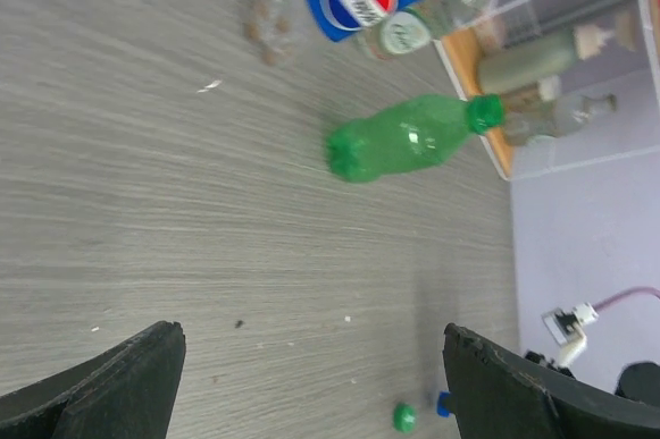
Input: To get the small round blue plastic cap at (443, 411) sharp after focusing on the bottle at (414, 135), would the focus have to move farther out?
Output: Yes.
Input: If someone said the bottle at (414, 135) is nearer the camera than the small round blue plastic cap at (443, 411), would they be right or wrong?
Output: Right.
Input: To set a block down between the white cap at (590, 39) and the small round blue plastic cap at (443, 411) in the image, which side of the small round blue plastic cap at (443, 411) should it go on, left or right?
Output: Right.
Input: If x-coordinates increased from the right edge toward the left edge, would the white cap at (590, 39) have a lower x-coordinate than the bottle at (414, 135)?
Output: Yes.
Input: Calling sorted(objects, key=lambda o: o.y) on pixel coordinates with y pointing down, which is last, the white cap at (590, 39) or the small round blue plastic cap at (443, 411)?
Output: The small round blue plastic cap.
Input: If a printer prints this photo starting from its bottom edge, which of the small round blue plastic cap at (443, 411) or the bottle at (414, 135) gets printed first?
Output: The small round blue plastic cap.
